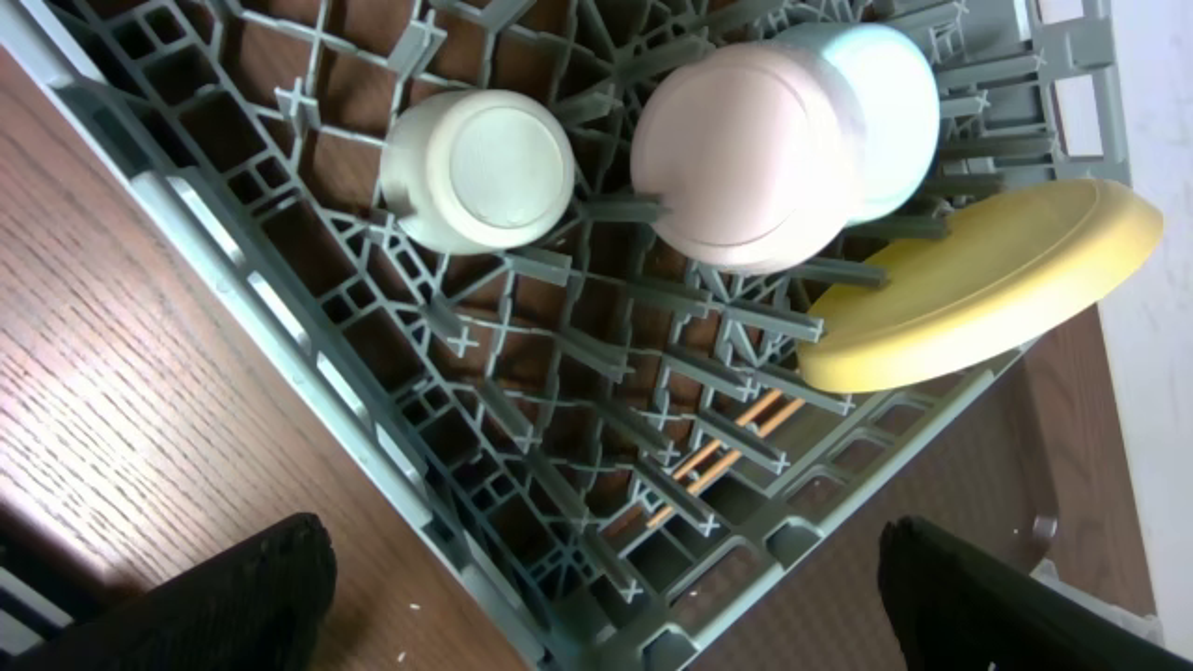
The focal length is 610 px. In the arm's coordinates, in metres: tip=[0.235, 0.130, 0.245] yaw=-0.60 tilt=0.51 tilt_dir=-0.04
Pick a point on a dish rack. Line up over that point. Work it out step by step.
Dish rack: pixel (552, 388)
Spot straight below the gripper: (393, 316)
Error right in the image ≈ 0.088 m
Error up in the image ≈ -0.047 m
Image right, in the arm's axes = (cos(yaw), sin(yaw)) = (cos(-0.60), sin(-0.60)) = (0.825, -0.565)
Image up, in the arm's axes = (-sin(yaw), cos(yaw)) = (0.565, 0.825)
Move = error right * image right + error up * image up = 0.088 * (0.825, -0.565) + (-0.047) * (0.565, 0.825) = (0.046, -0.088) m
Goal = tip + move = (0.235, 0.130) + (0.046, -0.088) = (0.281, 0.042) m
Length of the move = sqrt(0.046^2 + (-0.088)^2) = 0.099 m
Lined up before moving (within 0.02 m)? 0.099 >= 0.02, so no
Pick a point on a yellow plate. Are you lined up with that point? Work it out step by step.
Yellow plate: pixel (1046, 245)
Spot straight below the gripper: (393, 316)
Error right in the image ≈ 0.264 m
Error up in the image ≈ 0.043 m
Image right, in the arm's axes = (cos(yaw), sin(yaw)) = (cos(-0.60), sin(-0.60)) = (0.825, -0.565)
Image up, in the arm's axes = (-sin(yaw), cos(yaw)) = (0.565, 0.825)
Move = error right * image right + error up * image up = 0.264 * (0.825, -0.565) + 0.043 * (0.565, 0.825) = (0.242, -0.114) m
Goal = tip + move = (0.235, 0.130) + (0.242, -0.114) = (0.477, 0.016) m
Length of the move = sqrt(0.242^2 + (-0.114)^2) = 0.268 m
Lined up (within 0.02 m)? 0.268 >= 0.02, so no
